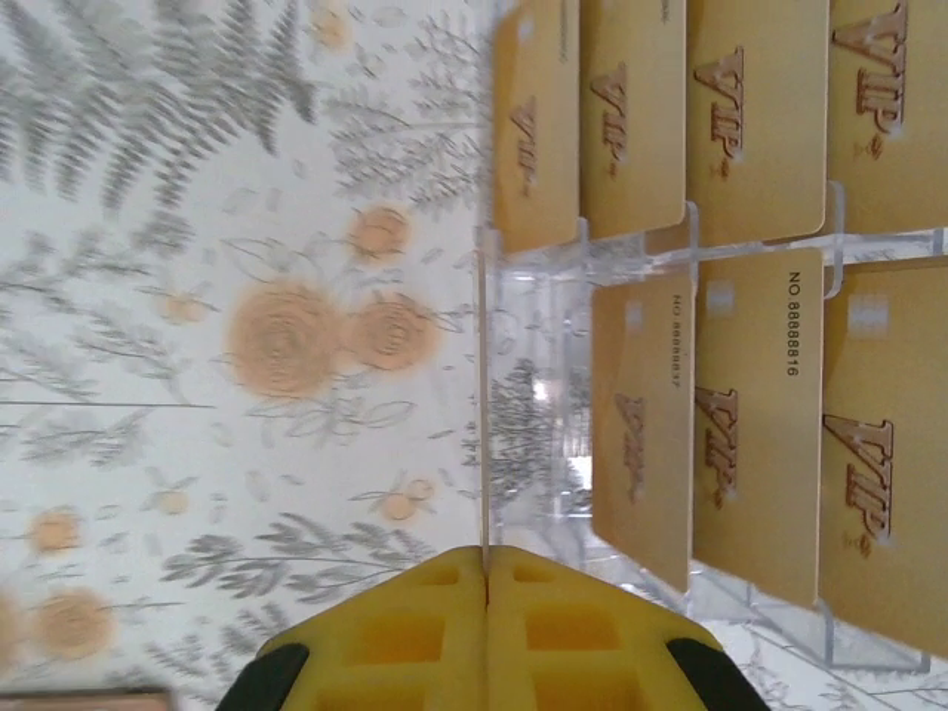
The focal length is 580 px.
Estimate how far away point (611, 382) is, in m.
0.188
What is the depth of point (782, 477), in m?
0.141
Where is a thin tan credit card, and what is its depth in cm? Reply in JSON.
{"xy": [759, 391], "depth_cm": 14.5}
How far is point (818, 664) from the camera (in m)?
0.231
